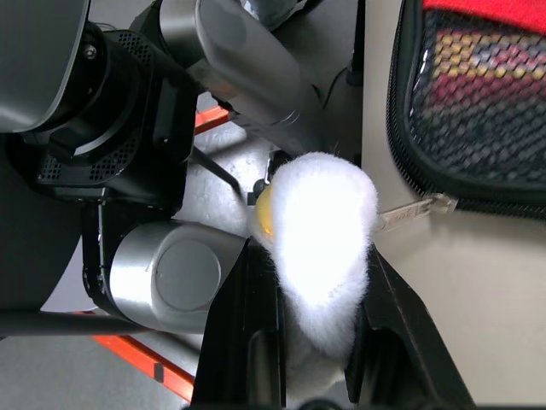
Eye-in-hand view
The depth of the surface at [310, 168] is 6.8 centimetres.
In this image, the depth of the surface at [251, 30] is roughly 31.9 centimetres.
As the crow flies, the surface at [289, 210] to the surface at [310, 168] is 1.0 centimetres.
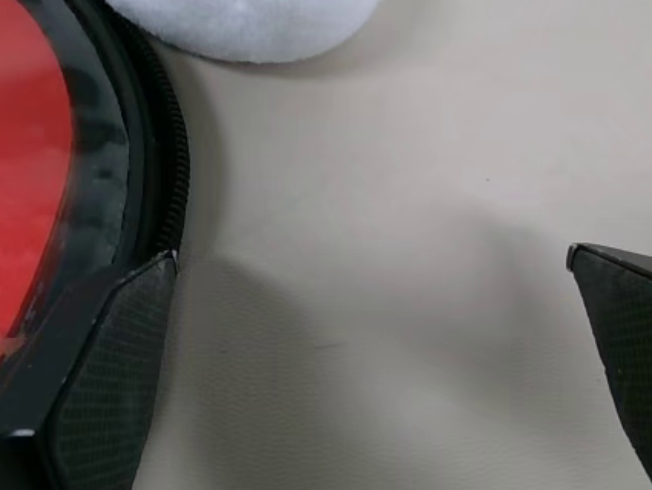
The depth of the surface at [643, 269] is 8.4 centimetres.
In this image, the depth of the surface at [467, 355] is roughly 12.1 centimetres.
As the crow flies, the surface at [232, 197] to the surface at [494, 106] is 6.6 centimetres.
